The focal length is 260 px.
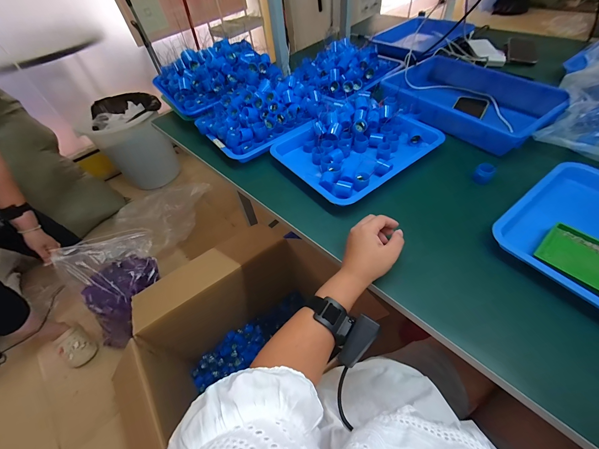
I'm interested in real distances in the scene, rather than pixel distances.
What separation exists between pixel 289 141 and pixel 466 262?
440 millimetres

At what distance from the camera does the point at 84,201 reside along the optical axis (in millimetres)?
1658

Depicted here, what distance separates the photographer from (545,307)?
0.370m

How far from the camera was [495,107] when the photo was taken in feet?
2.208

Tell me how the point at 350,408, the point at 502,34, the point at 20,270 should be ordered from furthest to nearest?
the point at 20,270 > the point at 502,34 > the point at 350,408

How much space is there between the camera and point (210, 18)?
1893 mm

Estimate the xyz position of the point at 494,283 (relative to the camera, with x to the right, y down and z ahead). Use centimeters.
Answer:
(30.5, 9.2, 40.2)

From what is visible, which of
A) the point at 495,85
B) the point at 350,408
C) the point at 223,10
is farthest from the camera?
the point at 223,10

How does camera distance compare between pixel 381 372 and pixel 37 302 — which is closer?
pixel 381 372

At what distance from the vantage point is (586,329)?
347 millimetres

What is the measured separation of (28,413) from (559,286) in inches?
80.14

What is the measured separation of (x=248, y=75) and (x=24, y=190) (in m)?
1.462

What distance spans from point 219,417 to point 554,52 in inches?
47.62

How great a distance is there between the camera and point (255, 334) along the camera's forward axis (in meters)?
1.045

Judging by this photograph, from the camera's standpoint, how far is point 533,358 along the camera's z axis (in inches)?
13.03

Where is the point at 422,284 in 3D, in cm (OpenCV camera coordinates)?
(20.2, 9.9, 42.3)

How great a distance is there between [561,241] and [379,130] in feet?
1.336

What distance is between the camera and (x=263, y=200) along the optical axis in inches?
26.39

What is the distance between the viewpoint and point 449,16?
1408mm

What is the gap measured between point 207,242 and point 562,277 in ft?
4.919

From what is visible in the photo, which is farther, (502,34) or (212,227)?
(212,227)

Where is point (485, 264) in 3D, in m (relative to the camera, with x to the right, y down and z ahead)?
(0.305, 0.066, 0.423)

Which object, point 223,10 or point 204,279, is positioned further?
point 223,10
